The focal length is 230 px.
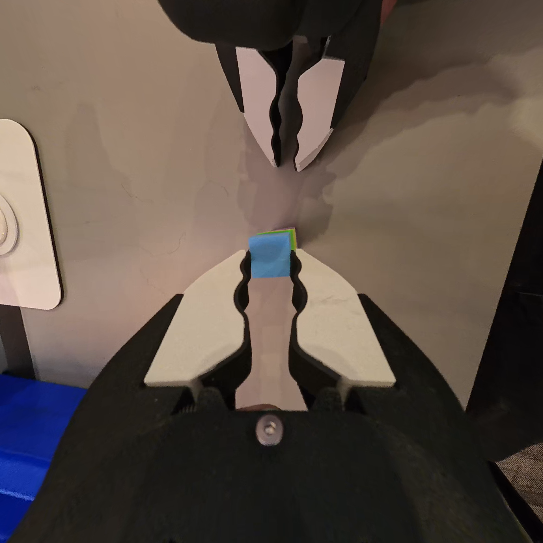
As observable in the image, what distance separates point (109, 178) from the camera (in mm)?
255

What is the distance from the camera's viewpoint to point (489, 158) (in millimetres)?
194

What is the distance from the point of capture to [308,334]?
2.98 inches

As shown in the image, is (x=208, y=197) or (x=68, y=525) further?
(x=208, y=197)

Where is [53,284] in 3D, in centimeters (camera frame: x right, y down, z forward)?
(-28.2, 1.6, 29.6)

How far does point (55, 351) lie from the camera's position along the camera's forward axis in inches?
12.91

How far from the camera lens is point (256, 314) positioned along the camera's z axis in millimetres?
263

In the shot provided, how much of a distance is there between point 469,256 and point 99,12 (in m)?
0.421

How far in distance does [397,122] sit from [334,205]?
0.280 ft

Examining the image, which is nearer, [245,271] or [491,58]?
[245,271]

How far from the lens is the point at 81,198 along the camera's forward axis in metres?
0.266

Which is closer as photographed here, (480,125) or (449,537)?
(449,537)

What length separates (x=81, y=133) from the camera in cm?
24.8

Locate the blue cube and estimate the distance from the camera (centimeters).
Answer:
(269, 258), 13.9 centimeters

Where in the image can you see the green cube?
(291, 238)

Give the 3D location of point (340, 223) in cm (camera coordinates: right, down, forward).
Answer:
(6.9, -4.8, 22.6)

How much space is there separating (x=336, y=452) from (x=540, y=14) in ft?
1.047

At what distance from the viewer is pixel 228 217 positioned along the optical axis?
24.3cm

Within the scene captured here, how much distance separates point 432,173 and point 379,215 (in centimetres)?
5.5
